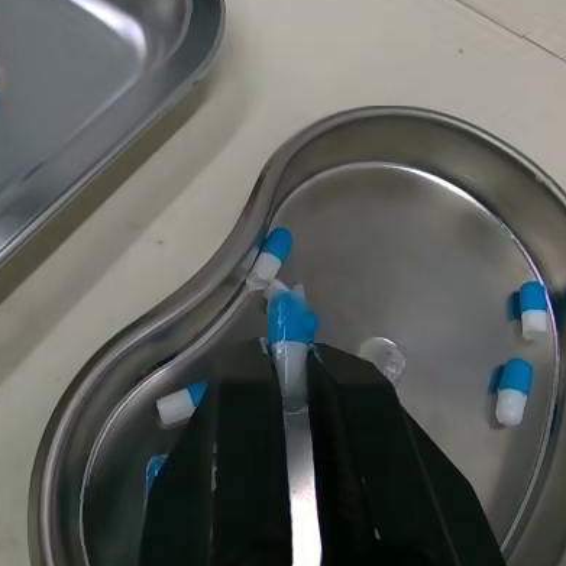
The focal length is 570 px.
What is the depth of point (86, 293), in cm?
16.4
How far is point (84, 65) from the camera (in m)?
0.200
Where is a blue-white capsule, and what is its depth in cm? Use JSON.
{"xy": [516, 372], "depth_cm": 16.4}
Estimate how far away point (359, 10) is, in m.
0.231
